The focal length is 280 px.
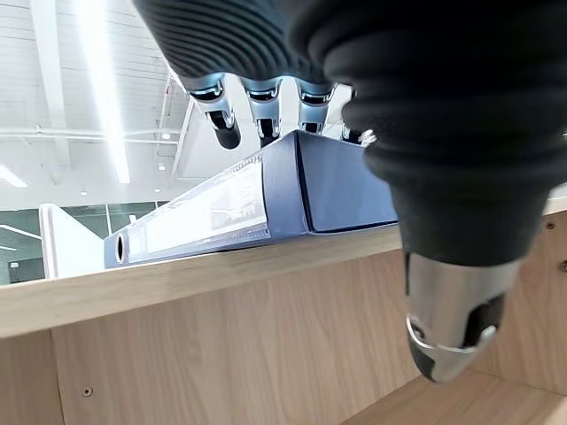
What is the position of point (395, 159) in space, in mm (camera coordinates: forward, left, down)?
(61, -23, -15)

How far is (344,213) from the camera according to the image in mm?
119

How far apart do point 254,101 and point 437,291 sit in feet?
0.373

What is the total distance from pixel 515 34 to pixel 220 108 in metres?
0.113

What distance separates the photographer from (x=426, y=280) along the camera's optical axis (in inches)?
2.87

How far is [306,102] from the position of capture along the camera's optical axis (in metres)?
0.136

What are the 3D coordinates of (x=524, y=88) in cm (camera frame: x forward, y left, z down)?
(4.6, -3.9, -2.3)

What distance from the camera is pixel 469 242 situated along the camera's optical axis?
0.061 meters

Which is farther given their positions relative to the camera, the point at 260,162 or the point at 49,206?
the point at 49,206

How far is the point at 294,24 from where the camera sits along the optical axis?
0.186 ft

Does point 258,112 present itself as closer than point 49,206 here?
Yes

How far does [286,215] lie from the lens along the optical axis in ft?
0.354

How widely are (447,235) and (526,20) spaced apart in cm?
3.9

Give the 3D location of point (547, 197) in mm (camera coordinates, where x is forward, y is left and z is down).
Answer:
(57, -53, -6)

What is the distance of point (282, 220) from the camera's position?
0.109m

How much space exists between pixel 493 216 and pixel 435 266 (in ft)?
0.058

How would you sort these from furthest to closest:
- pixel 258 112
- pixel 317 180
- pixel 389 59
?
pixel 258 112 → pixel 317 180 → pixel 389 59

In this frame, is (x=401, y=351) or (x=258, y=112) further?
(x=401, y=351)

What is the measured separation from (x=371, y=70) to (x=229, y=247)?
0.104m

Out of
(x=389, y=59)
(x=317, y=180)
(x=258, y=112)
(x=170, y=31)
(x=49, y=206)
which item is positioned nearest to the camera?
(x=389, y=59)

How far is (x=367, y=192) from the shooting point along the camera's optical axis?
0.132m

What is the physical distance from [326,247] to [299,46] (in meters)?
0.122

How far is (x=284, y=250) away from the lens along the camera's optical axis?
0.503 feet
